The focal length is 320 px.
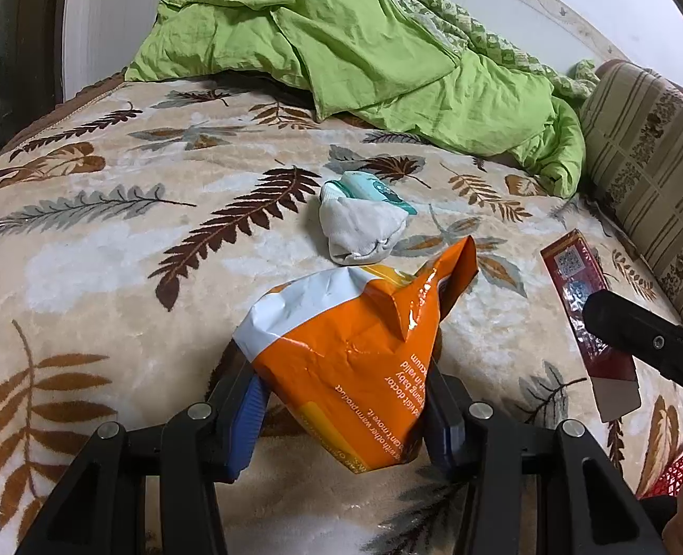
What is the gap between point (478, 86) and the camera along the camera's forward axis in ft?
1.881

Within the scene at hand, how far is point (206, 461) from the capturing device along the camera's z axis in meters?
0.064

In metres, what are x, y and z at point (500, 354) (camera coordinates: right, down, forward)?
(0.122, 0.060, 0.224)

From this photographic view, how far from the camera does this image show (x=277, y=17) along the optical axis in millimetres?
428

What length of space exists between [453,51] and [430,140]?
8.55 inches

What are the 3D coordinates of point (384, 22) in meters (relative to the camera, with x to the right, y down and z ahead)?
(0.086, -0.500, 0.488)

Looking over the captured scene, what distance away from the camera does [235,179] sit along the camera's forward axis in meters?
0.307

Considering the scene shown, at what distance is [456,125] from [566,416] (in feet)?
1.892

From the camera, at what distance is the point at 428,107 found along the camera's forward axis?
579 millimetres

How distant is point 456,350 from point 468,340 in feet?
0.060

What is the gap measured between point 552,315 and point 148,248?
36.9 cm

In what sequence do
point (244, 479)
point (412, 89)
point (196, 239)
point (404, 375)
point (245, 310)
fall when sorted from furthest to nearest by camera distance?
1. point (412, 89)
2. point (196, 239)
3. point (245, 310)
4. point (244, 479)
5. point (404, 375)

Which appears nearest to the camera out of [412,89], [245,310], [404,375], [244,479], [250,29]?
[404,375]

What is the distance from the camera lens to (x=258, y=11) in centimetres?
42.9

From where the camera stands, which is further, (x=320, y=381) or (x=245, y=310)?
(x=245, y=310)

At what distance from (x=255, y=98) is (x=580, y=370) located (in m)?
0.611

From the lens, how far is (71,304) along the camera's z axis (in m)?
0.156

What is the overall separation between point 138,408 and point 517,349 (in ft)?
0.867

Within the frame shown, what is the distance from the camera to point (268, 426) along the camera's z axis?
5.81 inches

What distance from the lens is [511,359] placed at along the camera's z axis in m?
0.222

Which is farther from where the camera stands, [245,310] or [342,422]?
[245,310]

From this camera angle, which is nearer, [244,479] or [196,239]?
[244,479]

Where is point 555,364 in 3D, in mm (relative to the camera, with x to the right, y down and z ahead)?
(182, 76, 225)
